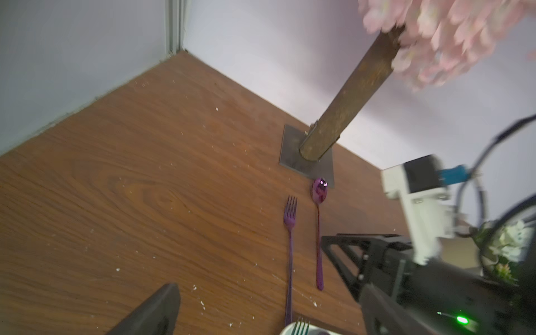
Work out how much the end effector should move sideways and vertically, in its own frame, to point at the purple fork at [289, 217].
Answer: Go 4.1 centimetres to the right and 13.4 centimetres down.
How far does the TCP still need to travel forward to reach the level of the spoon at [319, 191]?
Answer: 30.4 centimetres along the approach axis.
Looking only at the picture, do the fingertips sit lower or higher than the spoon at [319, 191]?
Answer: The fingertips are lower in the picture.
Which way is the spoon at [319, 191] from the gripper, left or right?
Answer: Right, no doubt.
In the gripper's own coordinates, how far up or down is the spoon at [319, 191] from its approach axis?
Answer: For the arm to point straight at the spoon at [319, 191], its up/down shift in the gripper's frame is 11.9 centimetres down.
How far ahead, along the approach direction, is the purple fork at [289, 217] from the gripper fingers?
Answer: About 23.6 centimetres.
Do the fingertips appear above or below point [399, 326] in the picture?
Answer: In the picture, the fingertips are above point [399, 326].
